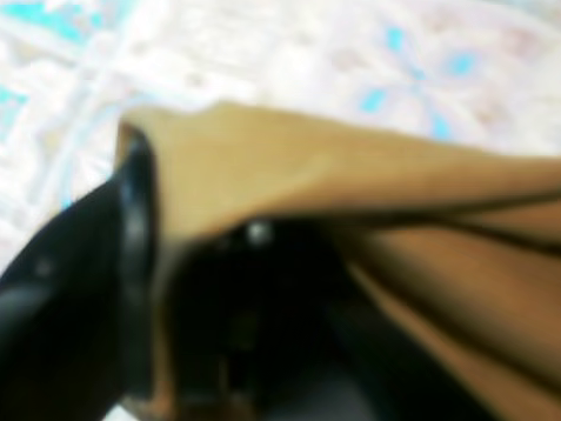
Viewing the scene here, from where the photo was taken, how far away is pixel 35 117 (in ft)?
0.922

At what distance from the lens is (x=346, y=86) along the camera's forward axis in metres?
0.272

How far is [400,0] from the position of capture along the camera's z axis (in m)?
0.279

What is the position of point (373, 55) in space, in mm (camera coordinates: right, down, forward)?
(37, -65, 274)

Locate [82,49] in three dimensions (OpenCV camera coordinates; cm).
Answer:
(-9.3, -7.5, 28.9)

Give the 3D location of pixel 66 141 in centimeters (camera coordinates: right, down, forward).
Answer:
(-9.7, -3.1, 27.6)

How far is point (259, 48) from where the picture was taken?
0.919ft

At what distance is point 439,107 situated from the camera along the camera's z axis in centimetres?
26.6

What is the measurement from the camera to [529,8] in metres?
0.272

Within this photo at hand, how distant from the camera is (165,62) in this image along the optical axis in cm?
28.3

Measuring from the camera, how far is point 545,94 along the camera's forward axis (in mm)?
263

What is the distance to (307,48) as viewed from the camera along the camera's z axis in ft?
0.912
